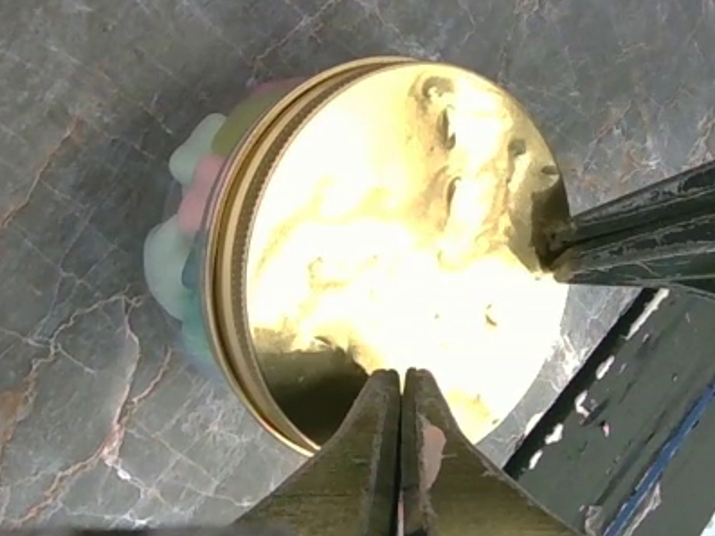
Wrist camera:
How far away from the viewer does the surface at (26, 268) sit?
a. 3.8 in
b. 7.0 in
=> b
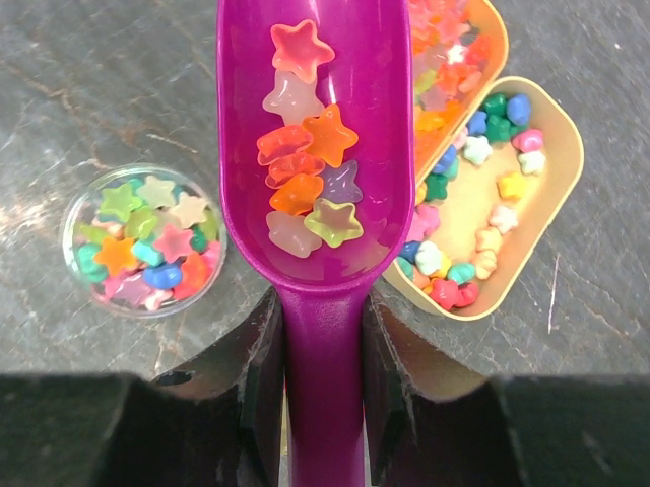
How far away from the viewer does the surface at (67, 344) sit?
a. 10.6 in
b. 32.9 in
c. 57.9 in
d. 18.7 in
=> a
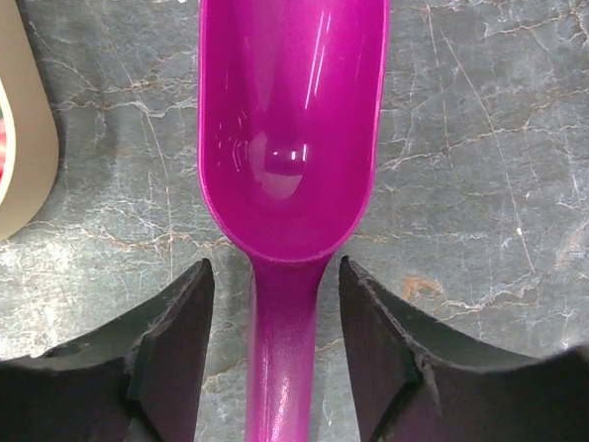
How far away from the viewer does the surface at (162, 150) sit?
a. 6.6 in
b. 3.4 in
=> a
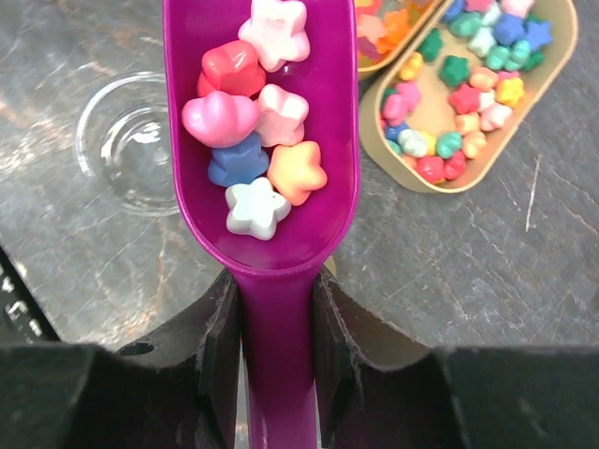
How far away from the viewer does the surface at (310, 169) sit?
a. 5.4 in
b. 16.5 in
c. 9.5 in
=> a
